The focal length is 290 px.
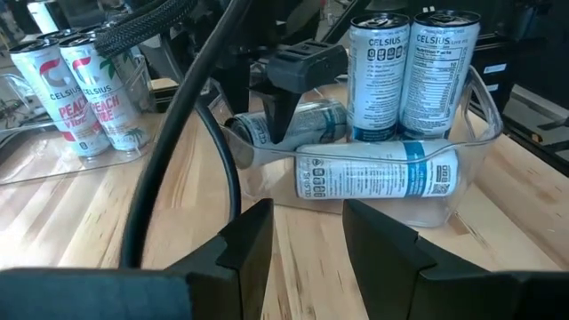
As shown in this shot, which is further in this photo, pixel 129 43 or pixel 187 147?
pixel 187 147

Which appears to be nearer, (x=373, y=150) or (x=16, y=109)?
(x=373, y=150)

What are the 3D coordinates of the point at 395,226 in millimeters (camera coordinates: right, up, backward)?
(31, -18, -81)

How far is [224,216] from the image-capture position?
31.4cm

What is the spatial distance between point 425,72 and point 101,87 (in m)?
0.380

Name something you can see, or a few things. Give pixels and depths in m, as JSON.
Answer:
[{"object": "blue-labelled can", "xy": [378, 172], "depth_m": 0.259}]

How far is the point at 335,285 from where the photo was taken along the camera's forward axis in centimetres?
24.0

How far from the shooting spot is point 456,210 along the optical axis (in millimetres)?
288

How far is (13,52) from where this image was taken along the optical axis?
0.335 m

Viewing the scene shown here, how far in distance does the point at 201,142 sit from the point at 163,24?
0.265 m

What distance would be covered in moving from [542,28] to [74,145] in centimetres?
86.6

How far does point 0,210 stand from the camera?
0.360 m

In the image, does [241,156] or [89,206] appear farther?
[89,206]

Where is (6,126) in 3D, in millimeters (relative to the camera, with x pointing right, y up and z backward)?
(-438, 56, -446)

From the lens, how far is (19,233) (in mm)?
324

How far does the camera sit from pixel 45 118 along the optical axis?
0.483 m

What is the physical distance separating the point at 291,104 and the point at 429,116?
0.139 m

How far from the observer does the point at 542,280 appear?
0.035m
